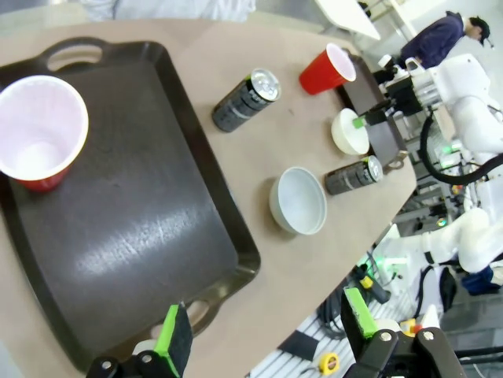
Between the tray at (140, 232) and the can at (259, 90), what's the distance? -> 23.7 cm.
Estimate the can at (259, 90)'s real width, not how big it looks in the image. -> 4.7 cm.
Which has the larger depth value, the white bowl at (297, 200) or the tray at (140, 232)? -> The white bowl.
As seen in the photo, which lies farther from the camera: the cup at (332, 68) or the can at (259, 90)? -> The cup.
